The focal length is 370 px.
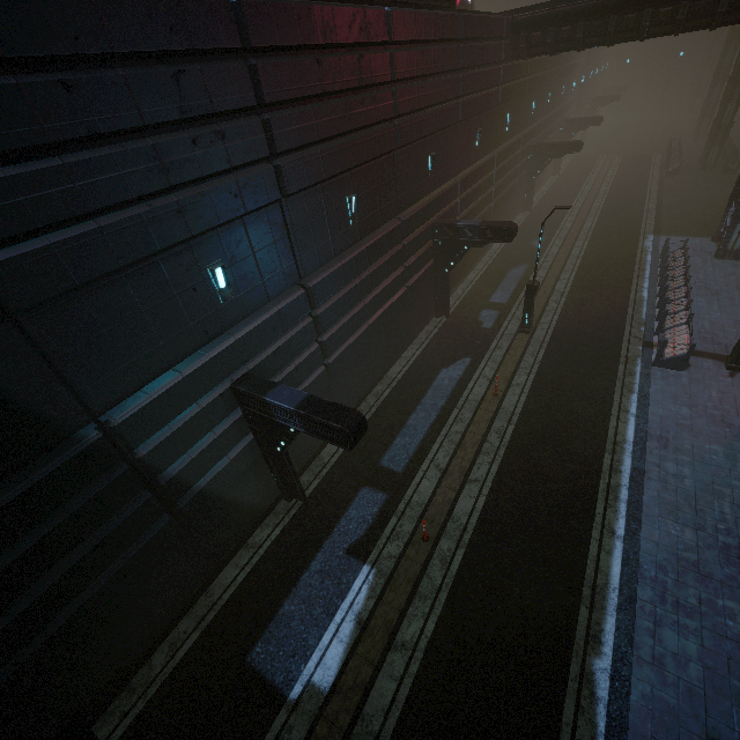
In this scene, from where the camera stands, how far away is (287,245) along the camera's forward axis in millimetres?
9914

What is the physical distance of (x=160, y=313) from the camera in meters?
7.44

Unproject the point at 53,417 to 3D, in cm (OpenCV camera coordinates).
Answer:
(-540, 82, 631)

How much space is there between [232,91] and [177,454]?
7.70 meters

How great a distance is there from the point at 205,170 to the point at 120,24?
2200 mm

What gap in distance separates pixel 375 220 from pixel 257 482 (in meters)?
9.65

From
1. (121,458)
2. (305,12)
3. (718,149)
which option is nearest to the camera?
(121,458)

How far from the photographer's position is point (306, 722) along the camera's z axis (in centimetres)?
777

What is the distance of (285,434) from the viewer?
953cm

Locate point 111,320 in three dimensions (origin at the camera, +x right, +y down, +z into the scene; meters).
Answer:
(-4.70, -0.89, 6.72)

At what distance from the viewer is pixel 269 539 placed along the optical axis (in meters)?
11.1

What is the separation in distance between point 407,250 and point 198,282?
9557mm

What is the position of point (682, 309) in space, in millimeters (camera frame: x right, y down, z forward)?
(13591, -2638, 16078)

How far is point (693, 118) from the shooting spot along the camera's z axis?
5284 cm

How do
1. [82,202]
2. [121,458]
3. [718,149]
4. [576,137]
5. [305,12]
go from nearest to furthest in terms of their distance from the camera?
[82,202] < [121,458] < [305,12] < [718,149] < [576,137]

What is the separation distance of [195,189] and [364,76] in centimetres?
674

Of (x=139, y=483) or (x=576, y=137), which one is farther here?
(x=576, y=137)

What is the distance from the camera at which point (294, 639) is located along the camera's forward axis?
29.3ft

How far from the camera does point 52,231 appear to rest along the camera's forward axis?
5727 mm

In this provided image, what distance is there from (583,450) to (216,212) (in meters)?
12.5

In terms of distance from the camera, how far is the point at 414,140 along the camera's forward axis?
1379 cm

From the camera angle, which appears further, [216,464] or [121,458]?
[216,464]

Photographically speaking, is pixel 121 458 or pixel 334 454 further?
pixel 334 454
